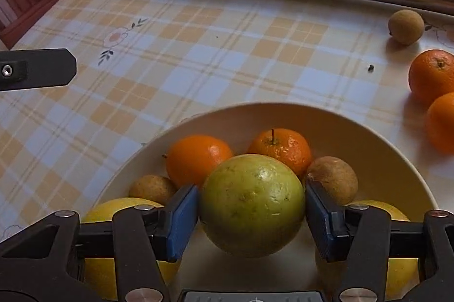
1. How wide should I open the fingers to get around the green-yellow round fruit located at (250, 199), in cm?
It's about 3.7 cm across.
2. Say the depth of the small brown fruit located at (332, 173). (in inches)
I'd say 7.0 in.
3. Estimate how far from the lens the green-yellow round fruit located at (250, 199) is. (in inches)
Maybe 4.6 in.
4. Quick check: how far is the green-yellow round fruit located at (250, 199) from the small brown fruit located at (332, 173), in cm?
That's roughly 7.3 cm.
